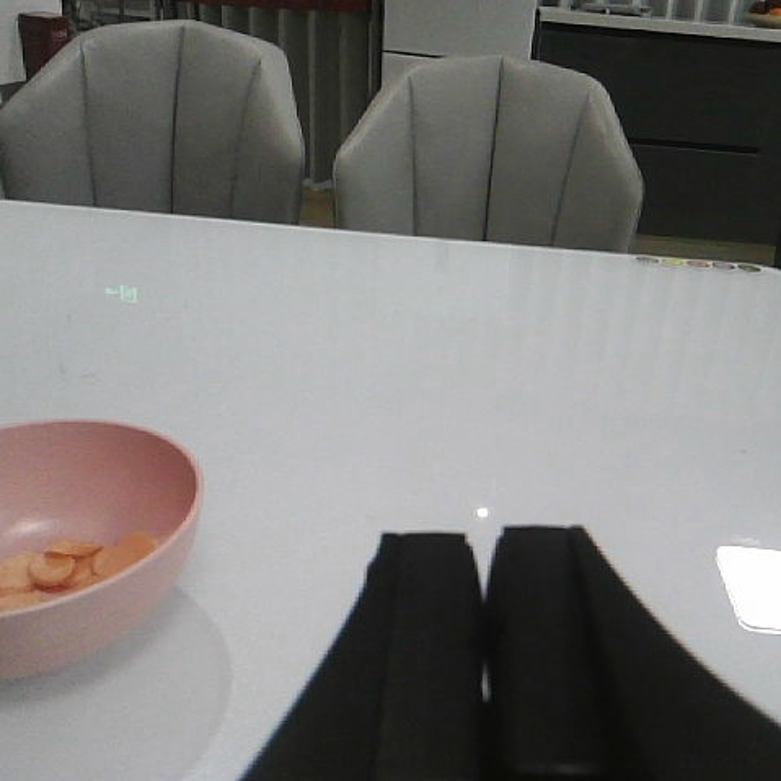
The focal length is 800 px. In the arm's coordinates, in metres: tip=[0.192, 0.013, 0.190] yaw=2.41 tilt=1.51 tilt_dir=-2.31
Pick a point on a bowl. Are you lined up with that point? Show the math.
Bowl: pixel (36, 483)
Where the gripper would land if it went straight down: (485, 590)
Error right in the picture: about -0.199 m
Error up in the picture: about 0.230 m
Picture right, in the arm's axes = (cos(yaw), sin(yaw)) = (cos(2.41), sin(2.41)) = (-0.744, 0.668)
Picture up, in the arm's axes = (-sin(yaw), cos(yaw)) = (-0.668, -0.744)
Move = error right * picture right + error up * picture up = -0.199 * (-0.744, 0.668) + 0.230 * (-0.668, -0.744) = (-0.006, -0.304) m
New position = tip + move = (0.192, 0.013) + (-0.006, -0.304) = (0.186, -0.291) m
Length of the move = sqrt((-0.006)^2 + (-0.304)^2) = 0.304 m
Lined up (within 0.02 m)? 0.304 >= 0.02, so no
